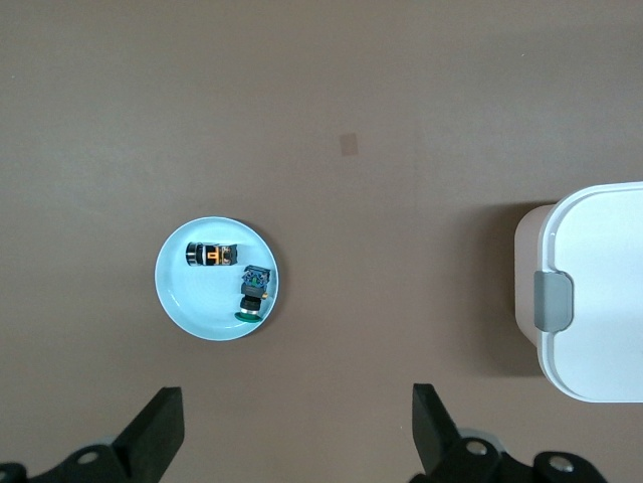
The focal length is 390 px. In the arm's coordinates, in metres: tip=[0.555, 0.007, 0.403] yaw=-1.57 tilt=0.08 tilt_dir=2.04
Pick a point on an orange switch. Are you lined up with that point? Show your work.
Orange switch: pixel (213, 254)
Going straight down, the gripper lands at: (337, 253)
Error right in the image ≈ -0.173 m
Error up in the image ≈ 0.007 m
Image right, in the arm's axes = (cos(yaw), sin(yaw)) = (cos(-1.57), sin(-1.57)) = (0.001, -1.000)
Image up, in the arm's axes = (-sin(yaw), cos(yaw)) = (1.000, 0.001)
Move = error right · image right + error up · image up = -0.173 · (0.001, -1.000) + 0.007 · (1.000, 0.001) = (0.007, 0.173) m
New position = tip + move = (0.555, 0.007) + (0.007, 0.173) = (0.562, 0.180) m
Distance to move = √(0.007² + 0.173²) = 0.173 m
Lined up (within 0.02 m)? 0.173 ≥ 0.02, so no
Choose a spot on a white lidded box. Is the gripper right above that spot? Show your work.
White lidded box: pixel (604, 292)
Going straight down, the gripper lands at: (337, 253)
Error right in the image ≈ 0.286 m
Error up in the image ≈ -0.022 m
Image right, in the arm's axes = (cos(yaw), sin(yaw)) = (cos(-1.57), sin(-1.57)) = (0.001, -1.000)
Image up, in the arm's axes = (-sin(yaw), cos(yaw)) = (1.000, 0.001)
Move = error right · image right + error up · image up = 0.286 · (0.001, -1.000) + (-0.022) · (1.000, 0.001) = (-0.022, -0.286) m
New position = tip + move = (0.555, 0.007) + (-0.022, -0.286) = (0.533, -0.279) m
Distance to move = √((-0.022)² + (-0.286)²) = 0.287 m
Lined up (within 0.02 m)? 0.287 ≥ 0.02, so no
